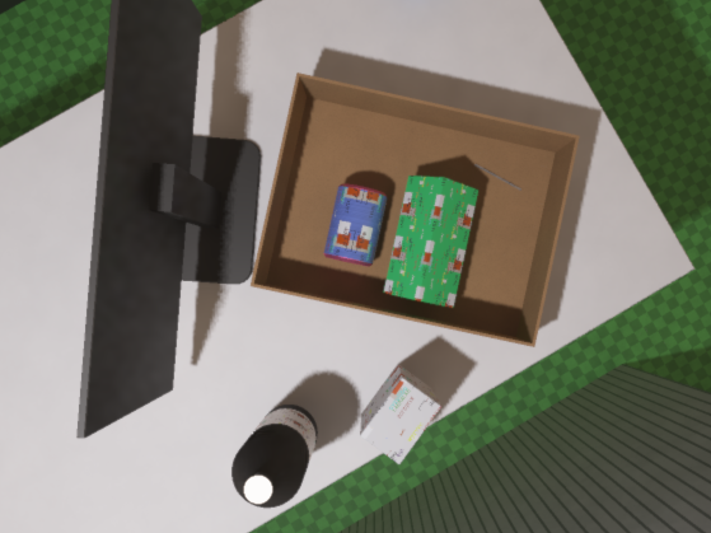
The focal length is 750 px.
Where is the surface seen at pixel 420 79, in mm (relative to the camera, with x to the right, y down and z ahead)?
(100, -288, 1156)

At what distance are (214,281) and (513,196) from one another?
1.553 feet

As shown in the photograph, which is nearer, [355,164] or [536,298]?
[536,298]

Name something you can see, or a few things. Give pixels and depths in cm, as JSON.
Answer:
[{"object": "bottle", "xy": [275, 457], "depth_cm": 88.6}, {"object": "monitor", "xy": [153, 188], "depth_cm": 87.9}, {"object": "can", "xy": [355, 224], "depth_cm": 107.6}, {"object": "box", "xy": [398, 414], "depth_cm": 97.7}]

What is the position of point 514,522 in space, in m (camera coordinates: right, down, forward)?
(0.290, 0.467, 1.354)

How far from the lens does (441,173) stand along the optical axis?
1.149m

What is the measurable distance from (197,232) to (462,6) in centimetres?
53.3

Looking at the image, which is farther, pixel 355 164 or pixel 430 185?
pixel 355 164

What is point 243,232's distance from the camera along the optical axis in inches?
45.15

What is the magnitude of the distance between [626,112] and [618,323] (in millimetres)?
549

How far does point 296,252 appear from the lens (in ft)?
3.778

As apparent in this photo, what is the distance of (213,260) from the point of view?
114.7cm

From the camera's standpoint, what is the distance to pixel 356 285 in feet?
3.768

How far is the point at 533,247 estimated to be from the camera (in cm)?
114.4

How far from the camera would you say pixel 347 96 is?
1089 millimetres

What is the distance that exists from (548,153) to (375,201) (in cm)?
28.8

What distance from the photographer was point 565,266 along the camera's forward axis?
1145 millimetres
